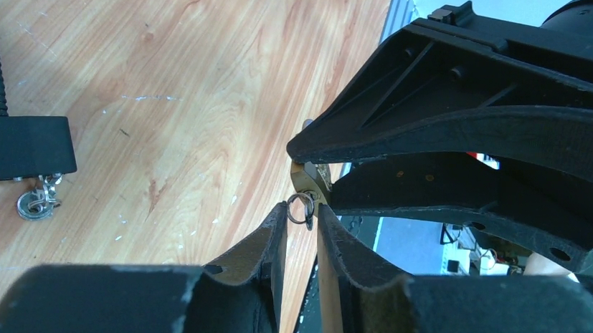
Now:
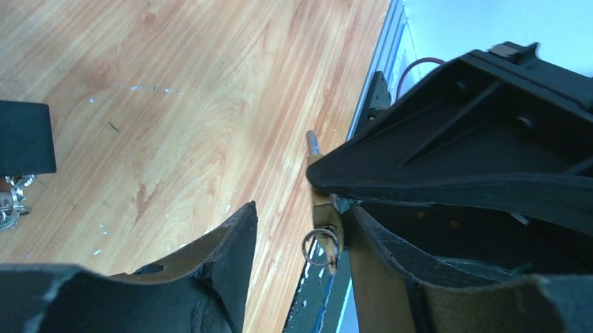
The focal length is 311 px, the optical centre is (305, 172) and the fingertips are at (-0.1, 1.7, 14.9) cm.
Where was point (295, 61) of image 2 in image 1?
[292, 61]
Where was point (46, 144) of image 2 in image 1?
[67, 148]
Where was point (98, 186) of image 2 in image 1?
[115, 183]
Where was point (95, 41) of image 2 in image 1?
[104, 63]
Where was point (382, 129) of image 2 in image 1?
[346, 102]
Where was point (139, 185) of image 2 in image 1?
[150, 180]
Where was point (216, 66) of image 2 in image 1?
[212, 72]
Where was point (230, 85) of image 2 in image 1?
[228, 88]
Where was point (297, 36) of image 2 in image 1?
[292, 37]
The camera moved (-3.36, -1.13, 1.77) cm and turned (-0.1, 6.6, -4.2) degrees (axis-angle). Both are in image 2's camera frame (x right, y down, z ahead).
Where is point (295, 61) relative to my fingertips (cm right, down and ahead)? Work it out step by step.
In image 1: (292, 61)
Lens distortion: small
Corrected for the turn = (292, 61) rotated by (0.1, -6.6, 4.2) degrees = (264, 57)
Disparity in x = 264 - 295 = -31 px
Pixels from centre = 264 - 305 = -41 px
Depth = (focal length · move right - pixels from centre · move ahead) / disparity = (311 · (-3.36) - (-41) · 1.77) / (-31) = (-1044.96 - (-72.57)) / (-31) = -972.39 / (-31) = 31.4 cm
Right of the camera = (x - centre x) · depth / focal length = (295 - 305) · 31.4 / 311 = -1.0 cm
Down from the camera = (y - centre y) · depth / focal length = (61 - 172) · 31.4 / 311 = -11.2 cm
Offset = (right, down, depth) - fingertips = (-1.0, -11.2, 31.4) - (-0.1, 1.7, 14.9) = (-0.9, -12.9, 16.5) cm
Between the fingers? no
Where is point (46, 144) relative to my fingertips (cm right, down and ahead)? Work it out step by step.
In image 1: (67, 148)
Lens distortion: small
Corrected for the turn = (67, 148) rotated by (0.1, -6.6, 4.2) degrees = (7, 124)
Disparity in x = 7 - 46 = -39 px
Pixels from centre = 7 - 305 = -298 px
Depth = (focal length · move right - pixels from centre · move ahead) / disparity = (311 · (-3.36) - (-298) · 1.77) / (-39) = (-1044.96 - (-527.46)) / (-39) = -517.5 / (-39) = 13.3 cm
Right of the camera ≈ -11.3 cm
Down from the camera ≈ -1.2 cm
Offset = (right, down, depth) - fingertips = (-11.3, -1.2, 13.3) - (-0.1, 1.7, 14.9) = (-11.2, -2.9, -1.6) cm
Between the fingers? no
